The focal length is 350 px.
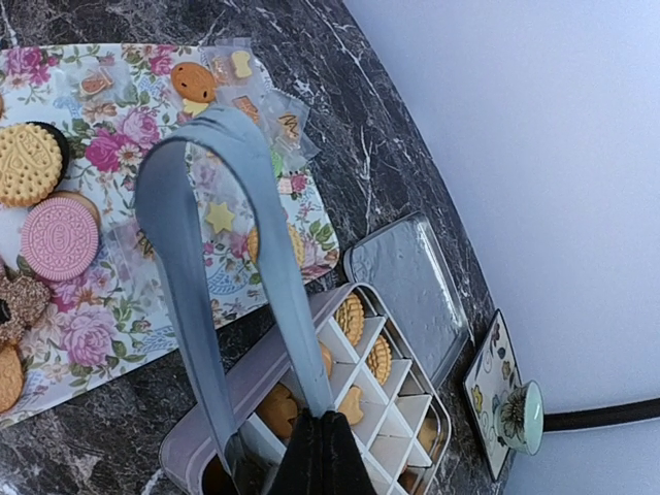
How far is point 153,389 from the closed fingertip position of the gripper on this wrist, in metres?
0.134

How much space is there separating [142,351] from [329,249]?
174 mm

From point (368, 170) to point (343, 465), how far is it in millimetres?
361

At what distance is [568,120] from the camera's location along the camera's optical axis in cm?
42.0

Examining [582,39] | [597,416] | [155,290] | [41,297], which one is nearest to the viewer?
[41,297]

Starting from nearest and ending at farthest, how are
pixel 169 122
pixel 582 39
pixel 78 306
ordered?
pixel 78 306
pixel 169 122
pixel 582 39

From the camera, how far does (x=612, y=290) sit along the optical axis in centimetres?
46.2

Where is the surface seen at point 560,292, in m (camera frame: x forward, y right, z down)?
(0.524, 0.426, 0.078)

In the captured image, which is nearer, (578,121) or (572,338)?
(578,121)

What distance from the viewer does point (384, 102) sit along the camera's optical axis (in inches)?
19.00

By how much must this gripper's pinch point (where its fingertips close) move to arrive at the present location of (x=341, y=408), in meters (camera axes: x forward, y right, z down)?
(0.130, 0.014, 0.057)

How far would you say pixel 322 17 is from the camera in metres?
0.442

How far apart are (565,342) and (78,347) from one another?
725mm

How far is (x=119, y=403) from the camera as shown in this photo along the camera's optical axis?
16.3cm

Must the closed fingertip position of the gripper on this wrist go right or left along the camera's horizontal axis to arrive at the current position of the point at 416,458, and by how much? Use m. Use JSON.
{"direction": "right", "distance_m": 0.081}

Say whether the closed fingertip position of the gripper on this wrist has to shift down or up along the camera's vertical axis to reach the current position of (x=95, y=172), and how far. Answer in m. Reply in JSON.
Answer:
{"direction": "up", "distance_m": 0.098}

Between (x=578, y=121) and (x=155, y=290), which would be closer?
(x=155, y=290)

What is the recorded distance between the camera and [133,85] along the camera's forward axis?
0.214 meters

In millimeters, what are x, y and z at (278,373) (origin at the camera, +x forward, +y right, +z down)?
(177, -22, 66)

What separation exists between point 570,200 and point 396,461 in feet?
1.566

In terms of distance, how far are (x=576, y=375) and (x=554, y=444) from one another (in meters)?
0.169

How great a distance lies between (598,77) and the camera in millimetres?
365

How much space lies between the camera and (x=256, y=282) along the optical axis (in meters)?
0.248

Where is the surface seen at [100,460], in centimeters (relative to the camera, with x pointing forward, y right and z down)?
(14.3, -12.0, 11.6)

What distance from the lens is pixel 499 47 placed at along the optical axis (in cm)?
43.7

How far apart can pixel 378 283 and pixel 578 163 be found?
0.389 metres

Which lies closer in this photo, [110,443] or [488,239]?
[110,443]
